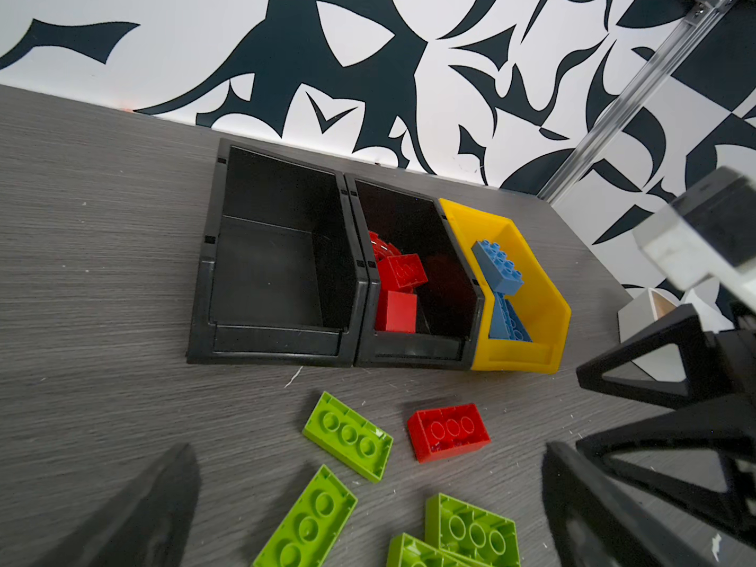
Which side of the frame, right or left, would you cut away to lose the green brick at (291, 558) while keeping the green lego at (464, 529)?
left
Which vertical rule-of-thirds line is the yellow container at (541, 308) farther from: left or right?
left
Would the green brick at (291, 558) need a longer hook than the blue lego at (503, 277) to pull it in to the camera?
no
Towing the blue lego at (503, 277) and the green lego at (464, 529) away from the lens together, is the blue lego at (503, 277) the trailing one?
no
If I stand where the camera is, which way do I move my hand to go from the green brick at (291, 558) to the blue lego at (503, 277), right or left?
right
